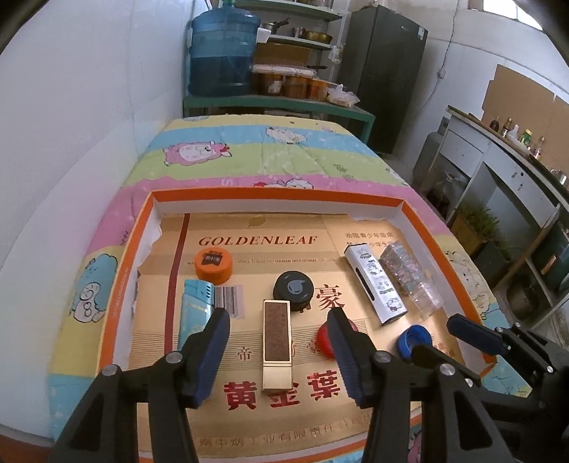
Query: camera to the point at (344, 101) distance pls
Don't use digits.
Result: eighty-seven centimetres
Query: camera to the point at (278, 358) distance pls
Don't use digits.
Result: twelve centimetres
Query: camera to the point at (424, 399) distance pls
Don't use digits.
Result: six centimetres
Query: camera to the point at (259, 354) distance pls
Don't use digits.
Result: fourteen centimetres
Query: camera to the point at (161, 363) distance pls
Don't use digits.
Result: six centimetres
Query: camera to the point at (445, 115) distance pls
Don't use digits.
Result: one hundred thirty-six centimetres
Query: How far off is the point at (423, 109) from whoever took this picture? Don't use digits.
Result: one hundred sixty-seven centimetres
